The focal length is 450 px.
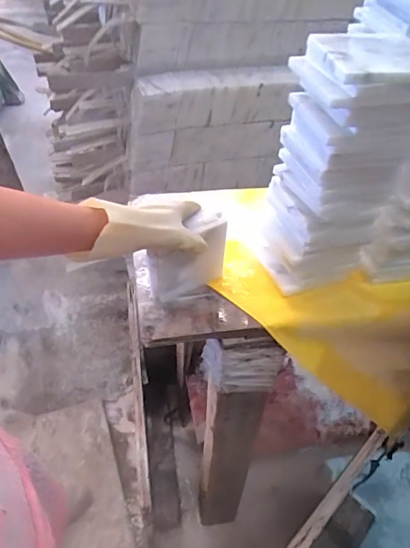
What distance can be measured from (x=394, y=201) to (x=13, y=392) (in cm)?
119.9

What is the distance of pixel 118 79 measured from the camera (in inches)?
46.09

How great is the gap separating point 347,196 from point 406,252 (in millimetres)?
158

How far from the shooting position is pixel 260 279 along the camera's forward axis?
2.159 ft

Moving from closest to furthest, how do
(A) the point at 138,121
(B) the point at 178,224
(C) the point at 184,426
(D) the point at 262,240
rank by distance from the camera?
(B) the point at 178,224 → (D) the point at 262,240 → (A) the point at 138,121 → (C) the point at 184,426

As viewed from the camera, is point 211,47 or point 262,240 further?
point 211,47

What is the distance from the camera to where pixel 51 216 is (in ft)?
1.49

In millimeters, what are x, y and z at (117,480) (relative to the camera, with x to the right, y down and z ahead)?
(-231, 544, 1154)

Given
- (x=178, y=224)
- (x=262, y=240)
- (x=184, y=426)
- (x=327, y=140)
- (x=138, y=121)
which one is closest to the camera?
(x=327, y=140)

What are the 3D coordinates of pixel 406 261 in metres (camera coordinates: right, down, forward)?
(0.284, -0.017, 0.645)

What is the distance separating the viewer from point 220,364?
2.052ft

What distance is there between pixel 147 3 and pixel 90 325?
955mm

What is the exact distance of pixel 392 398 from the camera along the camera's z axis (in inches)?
25.94

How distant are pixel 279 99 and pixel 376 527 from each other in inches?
43.02

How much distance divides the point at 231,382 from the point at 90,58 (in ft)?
2.88

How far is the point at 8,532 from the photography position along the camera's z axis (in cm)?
37.1

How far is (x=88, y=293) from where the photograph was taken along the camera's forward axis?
1.64 metres

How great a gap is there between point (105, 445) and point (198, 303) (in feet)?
2.65

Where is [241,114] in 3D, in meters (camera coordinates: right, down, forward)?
(0.091, -0.399, 1.164)

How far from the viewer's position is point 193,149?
1200mm

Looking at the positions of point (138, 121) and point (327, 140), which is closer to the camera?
point (327, 140)

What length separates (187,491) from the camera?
3.880ft
